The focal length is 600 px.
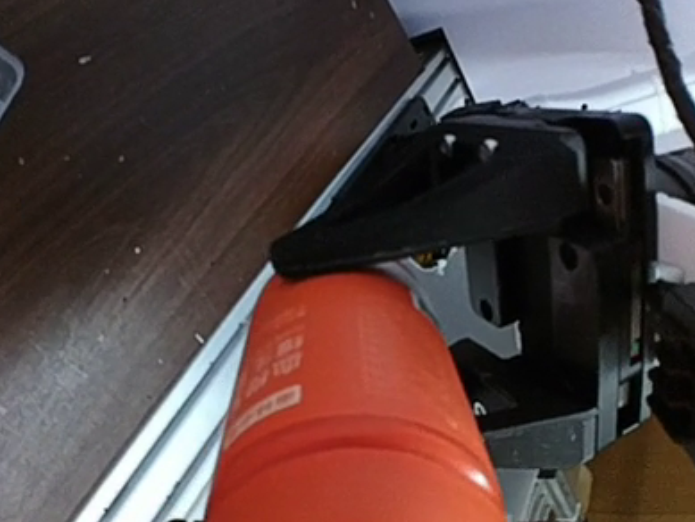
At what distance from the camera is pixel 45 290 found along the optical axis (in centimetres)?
29.1

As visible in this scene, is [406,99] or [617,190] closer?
[617,190]

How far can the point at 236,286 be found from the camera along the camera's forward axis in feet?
1.30

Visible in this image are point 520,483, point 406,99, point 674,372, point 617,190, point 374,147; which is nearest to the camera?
point 674,372

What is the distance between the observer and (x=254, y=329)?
5.26 inches

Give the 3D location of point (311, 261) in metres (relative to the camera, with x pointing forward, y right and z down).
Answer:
(0.144, -0.009, 0.000)

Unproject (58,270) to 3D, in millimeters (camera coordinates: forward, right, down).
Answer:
(297, -155, 6)

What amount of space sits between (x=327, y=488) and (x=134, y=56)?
341 millimetres

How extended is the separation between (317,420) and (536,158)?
0.279 ft

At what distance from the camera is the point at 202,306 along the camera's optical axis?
37.1 centimetres

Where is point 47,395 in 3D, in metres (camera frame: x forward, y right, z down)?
(0.283, -0.157, 0.071)

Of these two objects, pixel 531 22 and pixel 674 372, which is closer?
pixel 674 372

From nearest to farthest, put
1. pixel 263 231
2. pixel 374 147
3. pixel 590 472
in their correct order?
pixel 263 231
pixel 374 147
pixel 590 472

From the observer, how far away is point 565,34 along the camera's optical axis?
0.60m

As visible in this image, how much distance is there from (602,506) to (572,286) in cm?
272.4

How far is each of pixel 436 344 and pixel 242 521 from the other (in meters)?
0.07

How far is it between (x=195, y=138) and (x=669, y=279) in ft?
1.02

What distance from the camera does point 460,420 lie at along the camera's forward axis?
0.10 metres

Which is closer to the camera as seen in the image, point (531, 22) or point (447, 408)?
point (447, 408)

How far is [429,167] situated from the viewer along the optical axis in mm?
178

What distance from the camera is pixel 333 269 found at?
0.472 feet

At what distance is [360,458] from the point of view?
0.269 ft

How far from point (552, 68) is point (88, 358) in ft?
1.86
